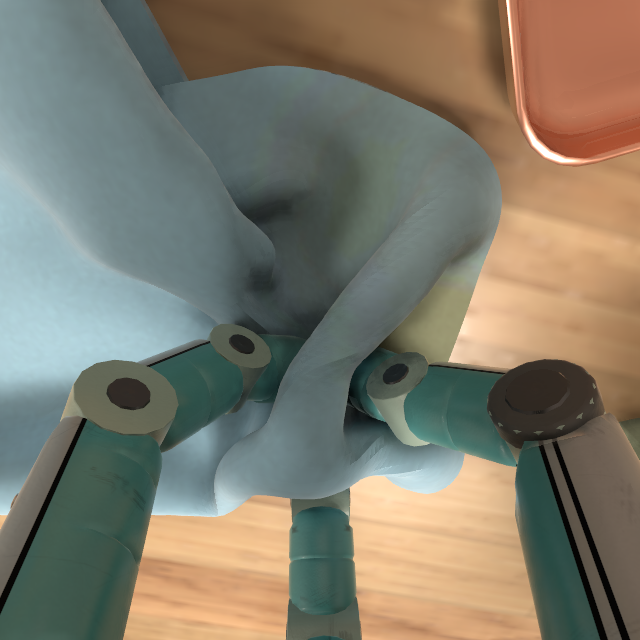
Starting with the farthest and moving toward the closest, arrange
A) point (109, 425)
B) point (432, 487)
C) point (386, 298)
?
1. point (432, 487)
2. point (386, 298)
3. point (109, 425)

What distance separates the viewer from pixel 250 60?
102 mm

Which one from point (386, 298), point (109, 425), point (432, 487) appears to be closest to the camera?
point (109, 425)

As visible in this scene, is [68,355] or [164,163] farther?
[68,355]

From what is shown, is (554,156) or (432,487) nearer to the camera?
(554,156)

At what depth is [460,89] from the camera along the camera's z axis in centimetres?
10.5

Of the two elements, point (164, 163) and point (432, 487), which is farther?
point (432, 487)

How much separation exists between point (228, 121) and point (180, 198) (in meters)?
0.02

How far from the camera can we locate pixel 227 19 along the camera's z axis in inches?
3.88

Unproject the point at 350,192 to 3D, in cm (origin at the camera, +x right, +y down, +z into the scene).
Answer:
(0.8, -3.2, 11.2)

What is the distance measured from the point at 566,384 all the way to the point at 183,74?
10.2cm

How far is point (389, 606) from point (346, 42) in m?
0.21

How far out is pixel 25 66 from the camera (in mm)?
78

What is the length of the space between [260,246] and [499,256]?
0.07 m

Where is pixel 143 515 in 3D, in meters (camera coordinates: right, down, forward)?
(-0.026, 0.028, 0.065)

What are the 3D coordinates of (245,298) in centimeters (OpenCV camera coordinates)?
(-1.8, -0.5, 11.0)

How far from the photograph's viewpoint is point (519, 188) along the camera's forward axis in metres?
0.12

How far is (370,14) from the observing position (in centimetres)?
9.8

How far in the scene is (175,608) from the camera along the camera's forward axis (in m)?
0.20

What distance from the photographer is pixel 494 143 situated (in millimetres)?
110

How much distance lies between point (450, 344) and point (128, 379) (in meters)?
0.09

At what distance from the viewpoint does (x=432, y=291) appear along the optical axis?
0.403ft

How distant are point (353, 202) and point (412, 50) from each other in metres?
0.04
